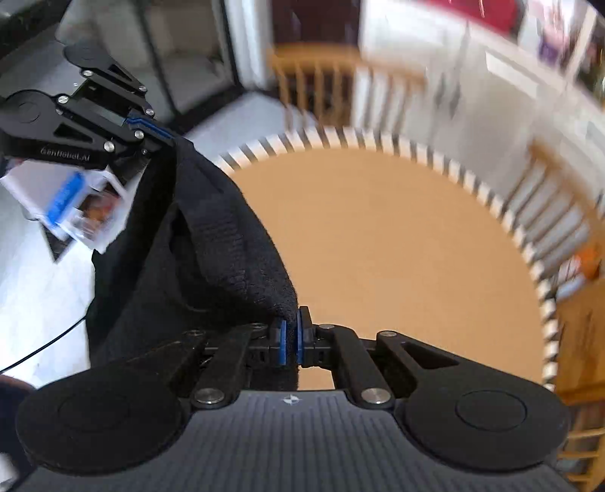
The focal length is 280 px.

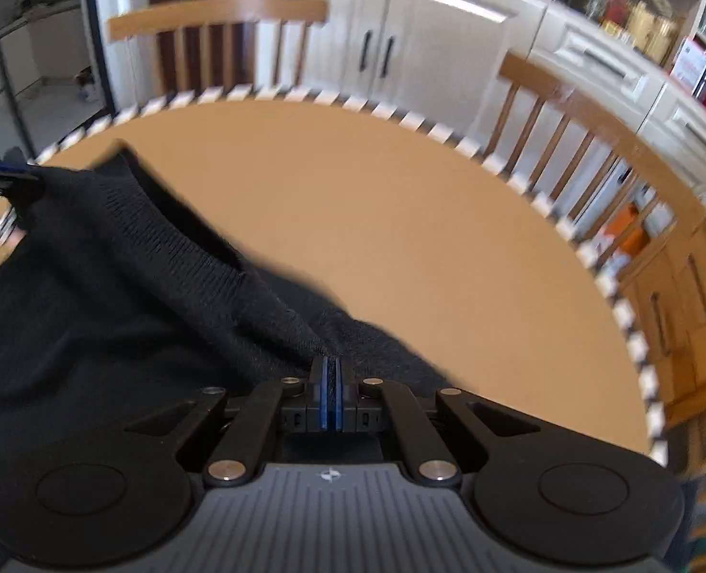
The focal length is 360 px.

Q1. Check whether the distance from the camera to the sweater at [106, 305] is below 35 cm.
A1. Yes

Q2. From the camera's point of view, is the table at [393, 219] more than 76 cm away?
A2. No

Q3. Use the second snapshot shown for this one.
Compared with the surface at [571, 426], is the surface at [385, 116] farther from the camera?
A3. Yes

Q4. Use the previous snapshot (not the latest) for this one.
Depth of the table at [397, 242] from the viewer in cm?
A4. 51.7 cm

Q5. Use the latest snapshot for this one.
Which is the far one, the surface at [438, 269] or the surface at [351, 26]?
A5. The surface at [351, 26]

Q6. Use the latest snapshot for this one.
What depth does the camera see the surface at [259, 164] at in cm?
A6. 37.0 cm

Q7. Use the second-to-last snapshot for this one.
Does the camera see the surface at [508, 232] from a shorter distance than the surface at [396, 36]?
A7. Yes

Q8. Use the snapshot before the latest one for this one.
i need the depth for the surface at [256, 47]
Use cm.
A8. 175.2 cm

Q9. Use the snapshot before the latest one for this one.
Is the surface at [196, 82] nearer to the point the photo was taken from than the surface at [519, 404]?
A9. No

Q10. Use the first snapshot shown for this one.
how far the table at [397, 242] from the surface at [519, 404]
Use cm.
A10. 49.6 cm

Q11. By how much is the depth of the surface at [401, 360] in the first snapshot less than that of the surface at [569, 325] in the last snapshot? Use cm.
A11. 24.0 cm

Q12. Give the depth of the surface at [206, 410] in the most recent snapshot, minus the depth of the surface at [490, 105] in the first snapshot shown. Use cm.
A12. -72.9 cm

